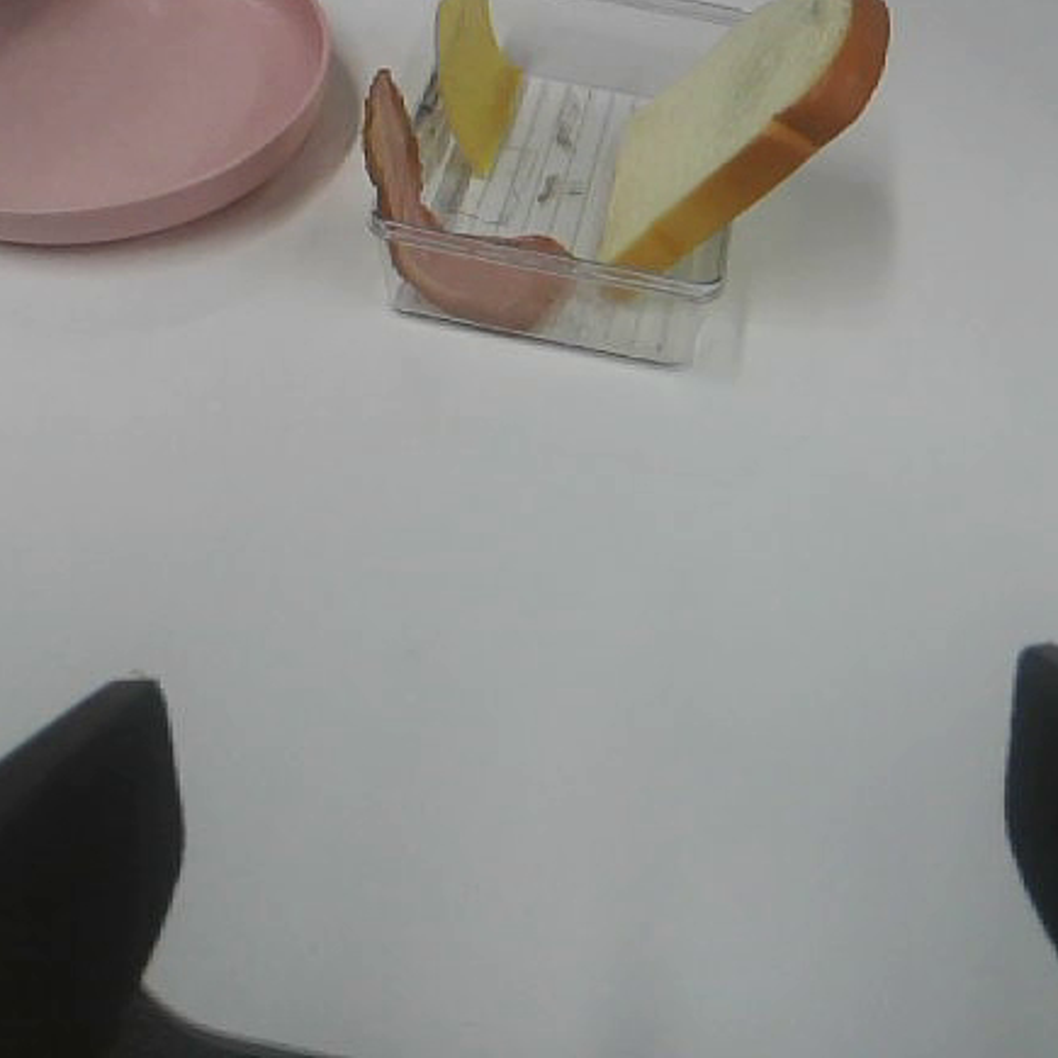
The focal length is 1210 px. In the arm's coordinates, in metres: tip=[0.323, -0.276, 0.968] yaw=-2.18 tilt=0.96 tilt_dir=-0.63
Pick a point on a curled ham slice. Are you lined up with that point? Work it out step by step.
Curled ham slice: pixel (492, 293)
Where the gripper would land if lowered vertically: below the picture
Error right in the picture ~ -0.017 m
Error up in the picture ~ 0.262 m
Picture right, in the arm's axes = (cos(yaw), sin(yaw)) = (cos(-2.18), sin(-2.18)) = (-0.572, -0.820)
Picture up, in the arm's axes = (-sin(yaw), cos(yaw)) = (0.820, -0.572)
Move = error right * picture right + error up * picture up = -0.017 * (-0.572, -0.820) + 0.262 * (0.820, -0.572) = (0.225, -0.136) m
New position = tip + move = (0.323, -0.276) + (0.225, -0.136) = (0.548, -0.412) m
Length of the move = sqrt(0.225**2 + (-0.136)**2) = 0.263 m
Lined up (within 0.02 m)? 0.263 >= 0.02, so no
